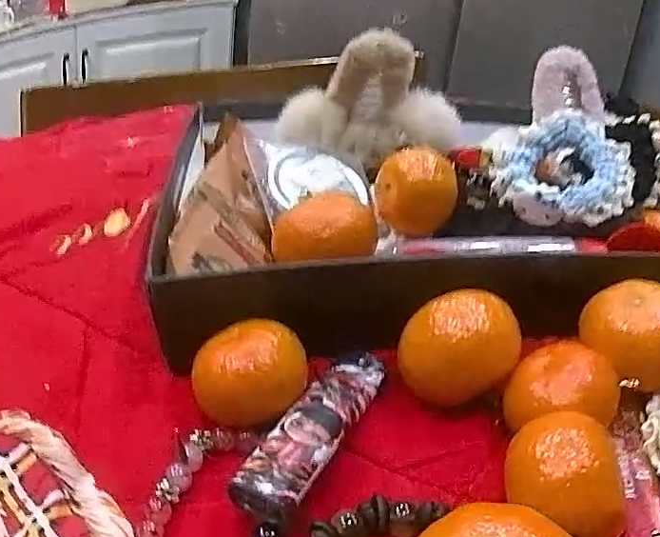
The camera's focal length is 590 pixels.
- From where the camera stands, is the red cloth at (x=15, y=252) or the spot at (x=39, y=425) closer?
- the spot at (x=39, y=425)
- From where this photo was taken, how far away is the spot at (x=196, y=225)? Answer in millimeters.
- 212 mm
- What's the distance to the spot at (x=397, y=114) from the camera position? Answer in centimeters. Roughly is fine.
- 30 cm
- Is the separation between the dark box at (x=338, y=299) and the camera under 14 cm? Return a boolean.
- false
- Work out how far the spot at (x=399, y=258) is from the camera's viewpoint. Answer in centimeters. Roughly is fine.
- 19 cm
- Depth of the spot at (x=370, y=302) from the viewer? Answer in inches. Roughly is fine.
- 8 in
